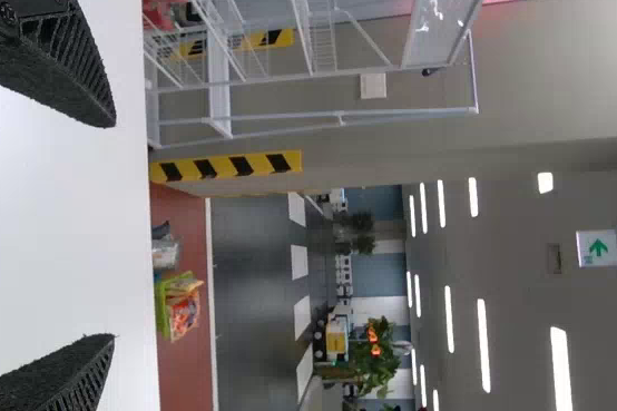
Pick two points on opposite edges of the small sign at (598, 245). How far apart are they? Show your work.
Actual size ≈ 22.4 cm
Edges: (598, 231), (600, 266)
Size in the image = sqrt((600 - 598)^2 + (266 - 231)^2) = 35 px
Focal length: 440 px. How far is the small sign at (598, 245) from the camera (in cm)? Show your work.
Depth = focal length * actual size / size in the image = 440 * 22.4 / 35 = 281.6 cm
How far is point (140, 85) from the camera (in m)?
0.541
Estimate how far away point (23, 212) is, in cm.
34.3
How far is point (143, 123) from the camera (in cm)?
54.3
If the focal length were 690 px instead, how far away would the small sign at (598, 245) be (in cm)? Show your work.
Depth = focal length * actual size / size in the image = 690 * 22.4 / 35 = 441.6 cm
